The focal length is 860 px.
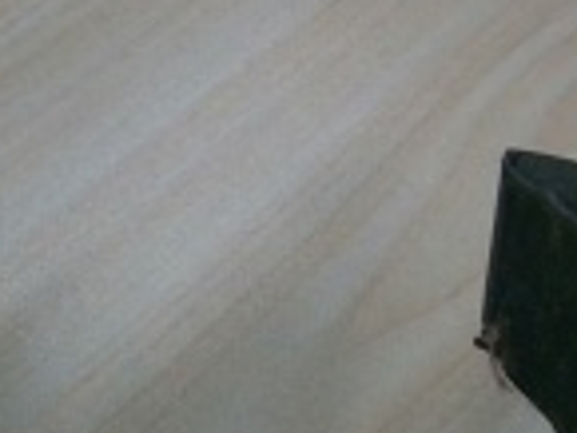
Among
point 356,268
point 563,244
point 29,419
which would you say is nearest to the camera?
point 563,244

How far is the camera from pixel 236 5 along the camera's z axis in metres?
0.150

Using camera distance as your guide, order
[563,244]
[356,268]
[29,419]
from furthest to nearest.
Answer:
[356,268] > [29,419] > [563,244]

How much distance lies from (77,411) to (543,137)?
8.8 cm

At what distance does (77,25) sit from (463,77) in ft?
0.219

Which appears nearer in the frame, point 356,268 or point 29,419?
point 29,419

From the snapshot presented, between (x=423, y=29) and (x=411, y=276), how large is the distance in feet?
0.154

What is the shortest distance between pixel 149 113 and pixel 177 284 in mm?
29

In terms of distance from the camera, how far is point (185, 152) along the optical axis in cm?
13.6

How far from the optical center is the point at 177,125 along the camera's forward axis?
138 millimetres

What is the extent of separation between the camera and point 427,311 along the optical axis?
0.134m

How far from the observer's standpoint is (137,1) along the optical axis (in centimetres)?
14.6

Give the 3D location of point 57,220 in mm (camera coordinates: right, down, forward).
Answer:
(-35, 1, 126)

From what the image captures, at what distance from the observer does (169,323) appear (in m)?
0.124

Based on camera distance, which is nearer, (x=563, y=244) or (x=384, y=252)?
(x=563, y=244)

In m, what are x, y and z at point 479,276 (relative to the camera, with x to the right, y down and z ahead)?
(0.028, 0.009, 0.139)

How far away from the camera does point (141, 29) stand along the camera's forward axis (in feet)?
0.472

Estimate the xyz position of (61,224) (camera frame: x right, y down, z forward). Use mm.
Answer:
(-34, 1, 126)

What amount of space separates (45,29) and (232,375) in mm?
65

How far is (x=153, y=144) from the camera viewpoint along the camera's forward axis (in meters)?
0.135

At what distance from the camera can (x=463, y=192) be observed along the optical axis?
5.67 inches

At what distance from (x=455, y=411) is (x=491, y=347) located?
1.0cm

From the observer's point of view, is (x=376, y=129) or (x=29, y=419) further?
(x=376, y=129)
